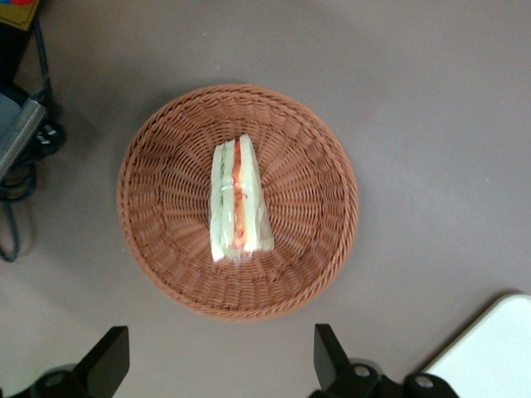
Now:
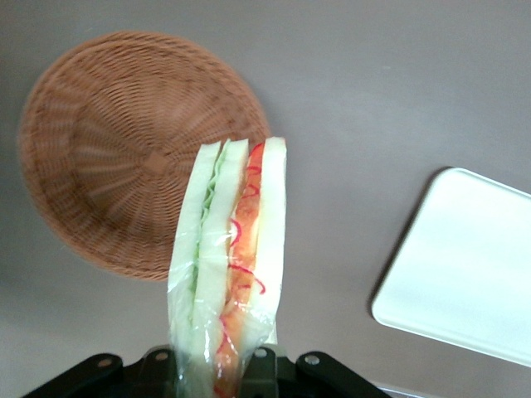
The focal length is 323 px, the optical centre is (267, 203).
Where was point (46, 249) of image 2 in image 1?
[109, 247]
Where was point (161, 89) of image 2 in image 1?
[265, 140]
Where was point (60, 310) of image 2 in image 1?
[101, 304]
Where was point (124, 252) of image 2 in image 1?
[179, 276]
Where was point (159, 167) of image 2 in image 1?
hidden
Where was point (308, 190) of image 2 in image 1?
[370, 270]
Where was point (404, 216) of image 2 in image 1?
[457, 325]
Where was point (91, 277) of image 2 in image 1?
[139, 284]
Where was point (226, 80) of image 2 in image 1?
[333, 154]
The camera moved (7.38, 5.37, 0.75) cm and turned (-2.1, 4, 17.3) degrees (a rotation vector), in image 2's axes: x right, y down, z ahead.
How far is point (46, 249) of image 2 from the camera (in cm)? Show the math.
Match in image 1: (109, 247)
Lens distortion: small
Corrected for the turn = (109, 247) rotated by (2.1, -4, -17.3) degrees = (101, 286)
Parallax in x = 101 − 46 = 55 px
Pixels from centre = 101 − 267 = -166 px
Depth = (focal length × move right − pixels from centre × move ahead) / parallax = (323 × 7.38 − (-166) × 0.75) / 55 = (2383.74 − (-124.5)) / 55 = 2508.24 / 55 = 45.6 cm
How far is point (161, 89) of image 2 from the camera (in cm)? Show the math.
Match in image 1: (265, 140)
Lens distortion: small
Corrected for the turn = (265, 140) rotated by (2.1, -4, -17.3) degrees = (222, 134)
Parallax in x = 222 − 161 = 61 px
Pixels from centre = 222 − 267 = -45 px
Depth = (focal length × move right − pixels from centre × move ahead) / parallax = (323 × 7.38 − (-45) × 0.75) / 61 = (2383.74 − (-33.75)) / 61 = 2417.49 / 61 = 39.6 cm
